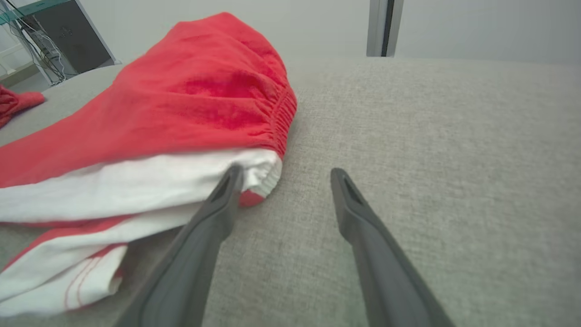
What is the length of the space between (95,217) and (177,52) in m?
0.10

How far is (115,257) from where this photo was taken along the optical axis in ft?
0.30

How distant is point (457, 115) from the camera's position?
15.1 cm

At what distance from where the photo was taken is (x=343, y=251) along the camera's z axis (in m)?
0.10

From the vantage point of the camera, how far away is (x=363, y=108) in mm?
171

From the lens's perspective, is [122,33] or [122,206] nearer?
[122,206]

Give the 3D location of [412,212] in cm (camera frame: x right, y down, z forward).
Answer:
(5.9, 2.5, 10.5)

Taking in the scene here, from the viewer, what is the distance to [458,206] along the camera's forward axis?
0.340 feet

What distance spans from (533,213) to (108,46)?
1202 millimetres

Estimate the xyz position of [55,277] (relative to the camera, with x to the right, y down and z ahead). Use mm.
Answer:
(-101, 50, 89)

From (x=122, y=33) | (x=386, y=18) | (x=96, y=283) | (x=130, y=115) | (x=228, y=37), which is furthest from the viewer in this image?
(x=122, y=33)

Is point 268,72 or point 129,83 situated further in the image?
point 268,72

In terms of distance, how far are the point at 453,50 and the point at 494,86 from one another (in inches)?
14.80

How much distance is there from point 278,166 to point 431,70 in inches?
7.64

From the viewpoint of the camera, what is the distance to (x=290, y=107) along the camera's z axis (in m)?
0.15

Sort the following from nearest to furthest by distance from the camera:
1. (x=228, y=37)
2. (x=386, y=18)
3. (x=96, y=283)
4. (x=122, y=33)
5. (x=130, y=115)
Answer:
(x=96, y=283), (x=130, y=115), (x=228, y=37), (x=386, y=18), (x=122, y=33)

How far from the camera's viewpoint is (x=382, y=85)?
196 mm

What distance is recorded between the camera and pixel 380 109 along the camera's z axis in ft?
0.55

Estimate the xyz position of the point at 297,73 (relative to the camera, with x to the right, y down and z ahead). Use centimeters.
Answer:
(0.9, -9.4, 23.7)

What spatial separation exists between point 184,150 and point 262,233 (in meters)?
0.06

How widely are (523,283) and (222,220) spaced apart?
0.12 meters

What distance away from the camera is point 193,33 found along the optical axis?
0.429 feet

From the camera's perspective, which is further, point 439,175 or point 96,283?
point 439,175
